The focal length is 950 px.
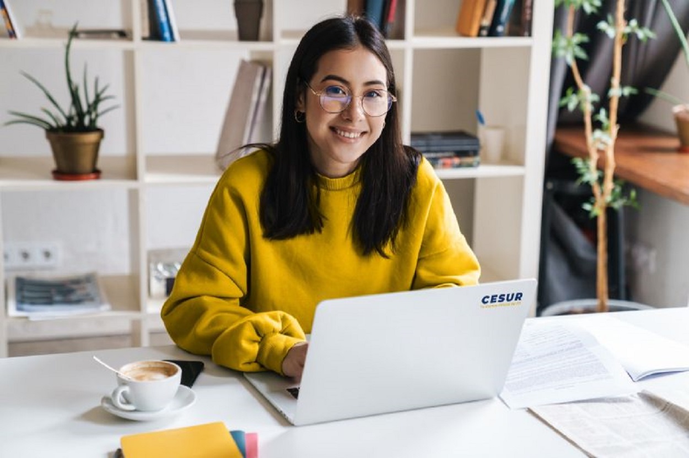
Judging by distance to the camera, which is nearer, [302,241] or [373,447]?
[373,447]

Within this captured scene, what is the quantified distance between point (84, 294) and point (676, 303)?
6.59 ft

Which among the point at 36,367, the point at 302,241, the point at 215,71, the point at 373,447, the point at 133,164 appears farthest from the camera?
the point at 215,71

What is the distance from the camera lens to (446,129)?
3.47 metres

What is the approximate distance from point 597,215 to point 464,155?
697 mm

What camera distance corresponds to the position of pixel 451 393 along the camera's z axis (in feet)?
4.53

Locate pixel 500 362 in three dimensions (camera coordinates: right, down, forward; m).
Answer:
(0.23, 0.19, 1.39)

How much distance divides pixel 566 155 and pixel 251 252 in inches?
75.5

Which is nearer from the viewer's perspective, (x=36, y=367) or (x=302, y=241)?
(x=36, y=367)

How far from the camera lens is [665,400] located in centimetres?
142

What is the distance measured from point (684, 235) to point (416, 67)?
1100 millimetres

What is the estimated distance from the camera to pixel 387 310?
4.08 feet

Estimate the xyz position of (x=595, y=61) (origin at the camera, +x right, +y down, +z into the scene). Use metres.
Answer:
(0.87, -0.58, 3.29)

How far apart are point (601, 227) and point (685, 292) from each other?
1.51 ft

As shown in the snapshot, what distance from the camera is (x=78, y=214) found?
3.33 meters

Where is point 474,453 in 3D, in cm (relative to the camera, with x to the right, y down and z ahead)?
(17, 29, 124)

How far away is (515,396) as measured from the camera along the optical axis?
142 cm

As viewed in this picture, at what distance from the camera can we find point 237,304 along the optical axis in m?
1.67

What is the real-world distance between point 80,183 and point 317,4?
1159mm

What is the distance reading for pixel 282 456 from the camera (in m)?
1.22

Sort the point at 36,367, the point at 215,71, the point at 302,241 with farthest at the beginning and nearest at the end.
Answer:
the point at 215,71
the point at 302,241
the point at 36,367

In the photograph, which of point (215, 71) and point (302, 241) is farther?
point (215, 71)

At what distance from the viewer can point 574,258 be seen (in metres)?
3.41
